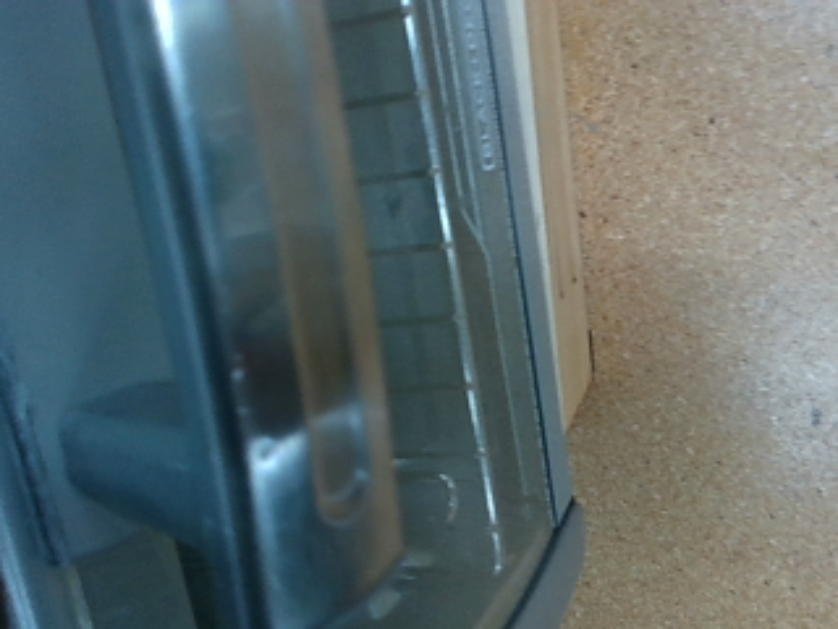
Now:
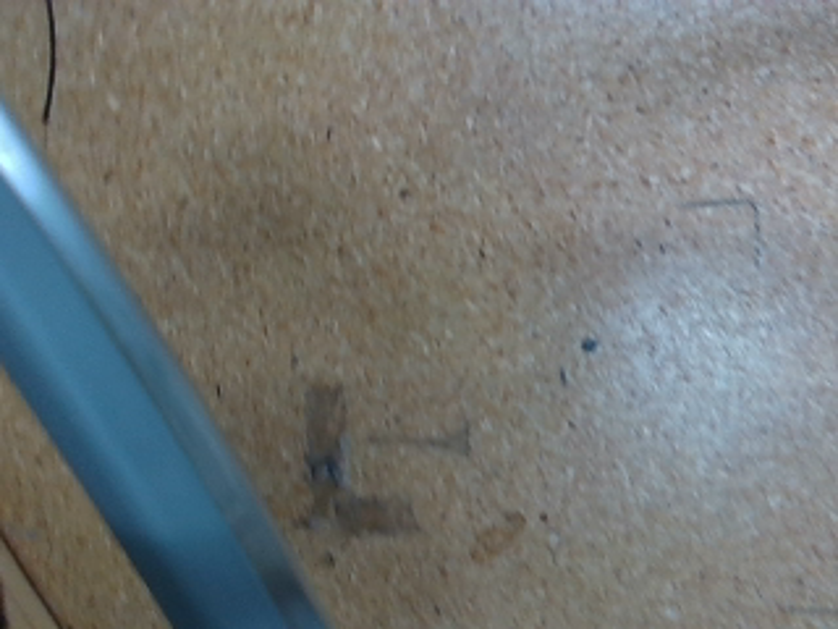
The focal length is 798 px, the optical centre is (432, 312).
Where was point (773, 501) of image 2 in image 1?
out of view
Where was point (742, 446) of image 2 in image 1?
out of view
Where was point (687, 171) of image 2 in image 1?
out of view
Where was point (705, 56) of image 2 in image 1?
out of view
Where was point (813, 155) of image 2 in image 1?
out of view
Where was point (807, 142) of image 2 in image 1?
out of view
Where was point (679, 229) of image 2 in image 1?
out of view
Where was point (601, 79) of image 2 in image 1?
out of view
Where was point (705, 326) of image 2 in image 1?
out of view
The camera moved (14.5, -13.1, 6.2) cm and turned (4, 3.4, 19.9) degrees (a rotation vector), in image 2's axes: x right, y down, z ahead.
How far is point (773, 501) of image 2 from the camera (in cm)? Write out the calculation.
Same point in image 1: out of view, so can't triangulate
Depth ~ 20.4 cm
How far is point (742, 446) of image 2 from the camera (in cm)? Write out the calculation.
Same point in image 1: out of view, so can't triangulate
Depth ~ 20.2 cm
